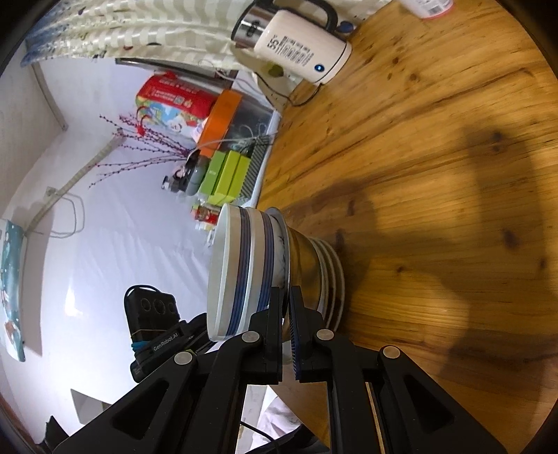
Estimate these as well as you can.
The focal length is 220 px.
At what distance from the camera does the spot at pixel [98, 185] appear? 964 millimetres
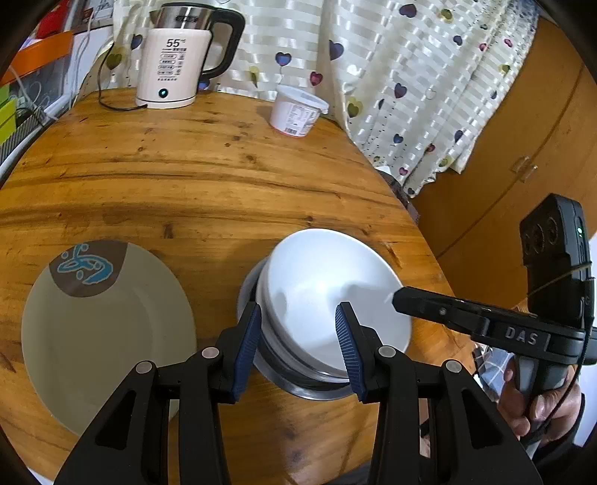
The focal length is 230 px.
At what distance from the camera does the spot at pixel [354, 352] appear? 83 millimetres
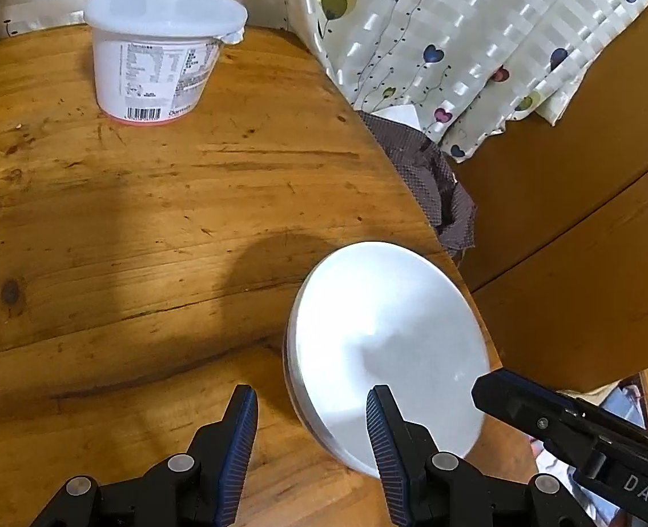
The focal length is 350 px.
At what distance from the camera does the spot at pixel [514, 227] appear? 818 millimetres
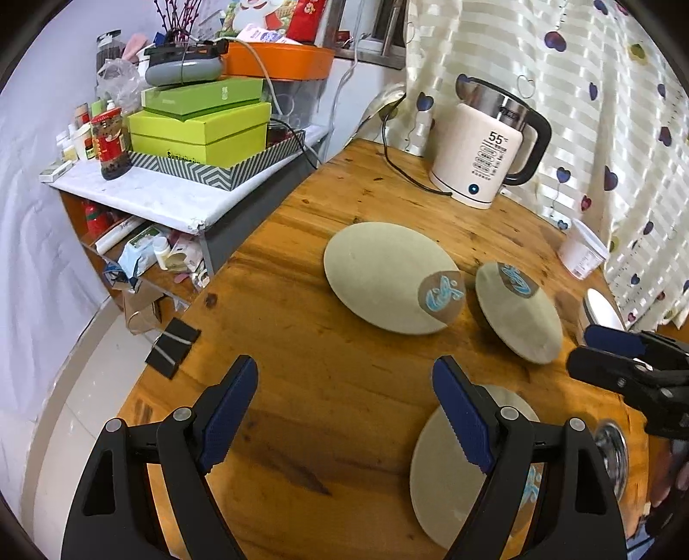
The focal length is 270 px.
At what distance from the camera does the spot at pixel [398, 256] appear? 289 millimetres
